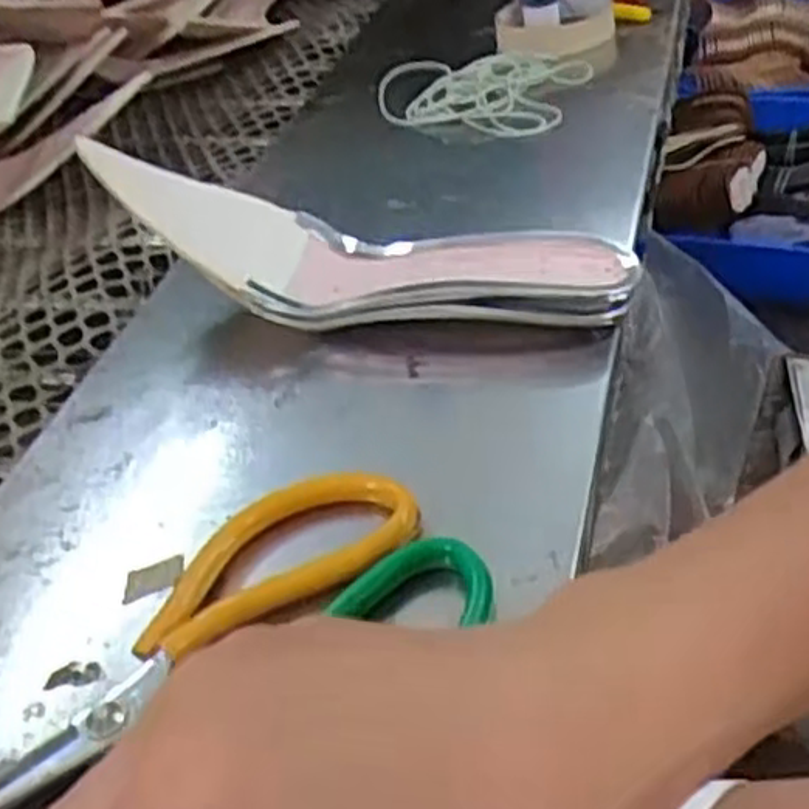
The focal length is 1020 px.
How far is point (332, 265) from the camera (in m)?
0.424
